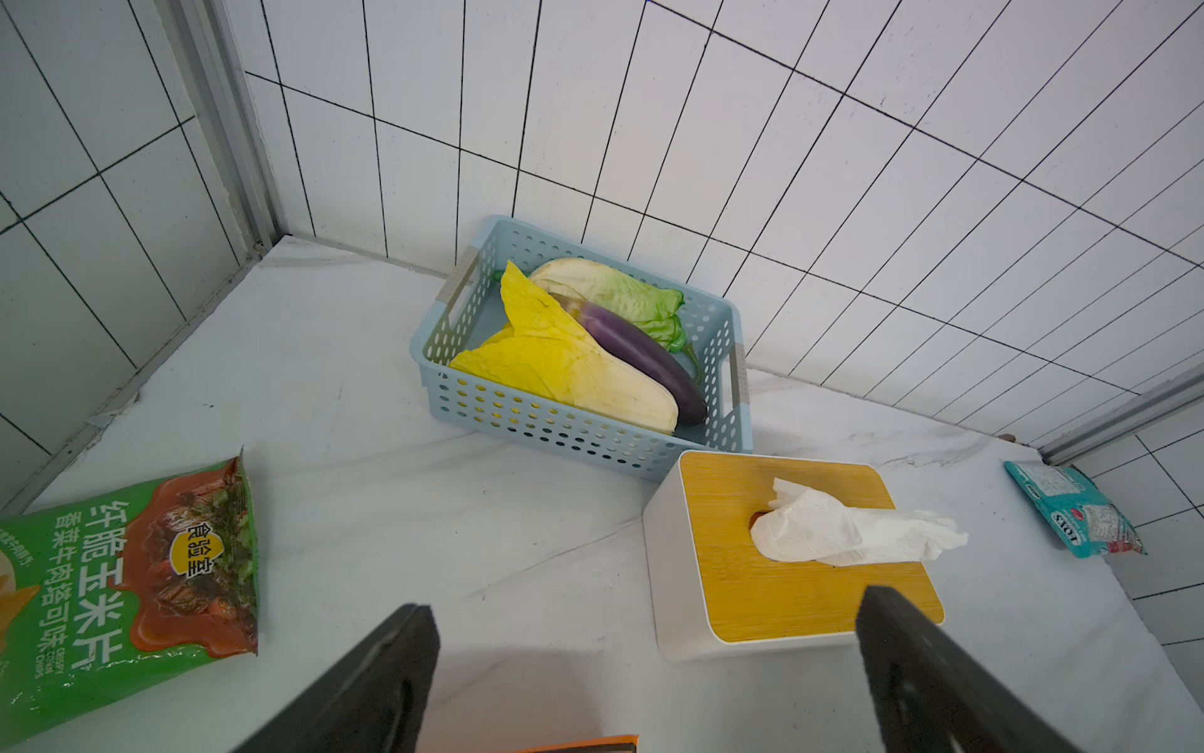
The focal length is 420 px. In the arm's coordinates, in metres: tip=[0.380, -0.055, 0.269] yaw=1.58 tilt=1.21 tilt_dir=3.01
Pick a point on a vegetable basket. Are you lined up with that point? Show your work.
Vegetable basket: at (554, 426)
Going straight down, the gripper lands at: (489, 720)
Offset right in the image ~ 0.012 m
Offset up in the image ~ 0.186 m
Image right, in the arm's axes = (cos(yaw), sin(yaw)) = (cos(1.58), sin(1.58)) = (-0.009, 1.000)
Image up, in the arm's axes = (-sin(yaw), cos(yaw)) = (-1.000, -0.009)
Move = offset right * image right + offset up * image up = 0.012 * (-0.009, 1.000) + 0.186 * (-1.000, -0.009) = (-0.186, 0.010) m
New position = tip + move = (0.380, -0.055) + (-0.186, 0.010) = (0.194, -0.045) m
Distance to move = sqrt((-0.186)**2 + 0.010**2) = 0.186 m
Lined up (within 0.02 m)? 0.186 >= 0.02, so no
